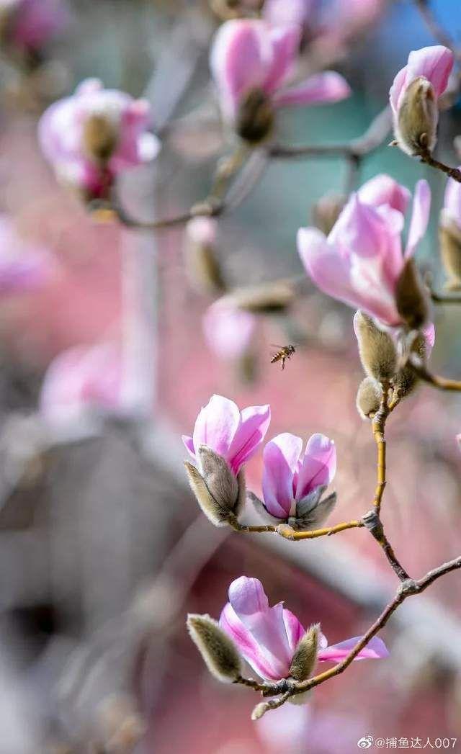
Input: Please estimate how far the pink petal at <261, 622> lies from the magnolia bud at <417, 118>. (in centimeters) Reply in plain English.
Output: The actual distance between the pink petal at <261, 622> and the magnolia bud at <417, 118> is close to 19.2 cm.
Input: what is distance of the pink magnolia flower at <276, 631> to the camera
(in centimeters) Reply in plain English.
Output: The camera sees the pink magnolia flower at <276, 631> at a depth of 45.4 cm.
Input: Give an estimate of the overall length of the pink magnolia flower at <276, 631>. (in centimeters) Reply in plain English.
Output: Judging from the image, the pink magnolia flower at <276, 631> is about 6.3 cm long.
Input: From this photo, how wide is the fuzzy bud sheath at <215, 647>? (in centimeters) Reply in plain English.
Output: The fuzzy bud sheath at <215, 647> is roughly 1.2 cm across.
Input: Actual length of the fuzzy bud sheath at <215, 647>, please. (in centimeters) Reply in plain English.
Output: End to end, the fuzzy bud sheath at <215, 647> spans about 2.9 cm.
